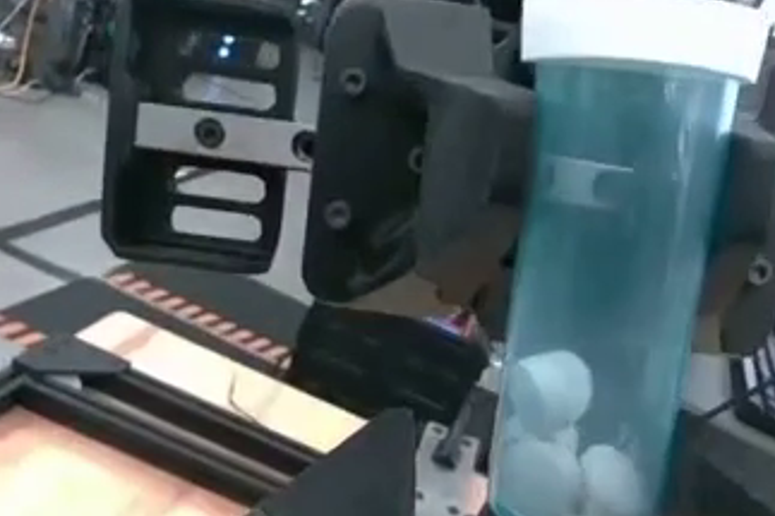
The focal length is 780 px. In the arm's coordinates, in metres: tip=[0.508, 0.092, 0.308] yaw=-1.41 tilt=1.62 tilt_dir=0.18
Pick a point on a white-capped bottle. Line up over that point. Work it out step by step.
White-capped bottle: at (608, 267)
Going straight down, the gripper lands: below the picture
Gap right in the picture ≈ -0.006 m
Gap up in the picture ≈ -0.015 m (as if seen from straight overhead; perspective puts the point's pixel above the landing spot)
Picture right, in the arm's axes = (cos(yaw), sin(yaw)) = (cos(-1.41), sin(-1.41)) = (0.160, -0.987)
Picture up, in the arm's axes = (-sin(yaw), cos(yaw)) = (0.987, 0.160)
Move = gap right × picture right + gap up × picture up = -0.006 × (0.160, -0.987) + (-0.015) × (0.987, 0.160) = (-0.016, 0.004) m
Goal = tip + move = (0.508, 0.092) + (-0.016, 0.004) = (0.492, 0.096) m
Length of the move = √((-0.016)² + 0.004²) = 0.016 m
Already lined up (within 0.02 m)? 0.016 < 0.02, so yes
